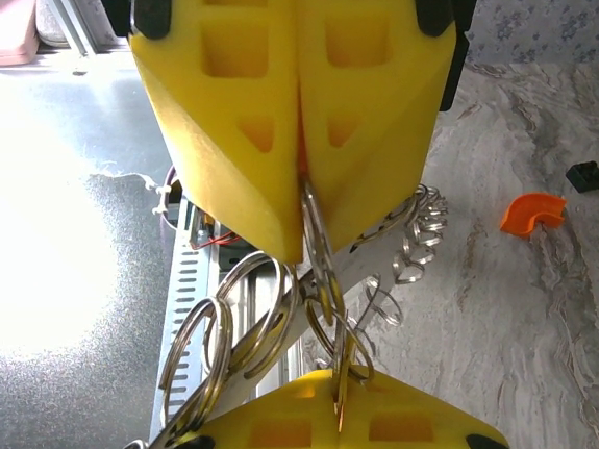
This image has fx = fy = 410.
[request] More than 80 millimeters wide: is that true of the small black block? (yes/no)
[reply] No.
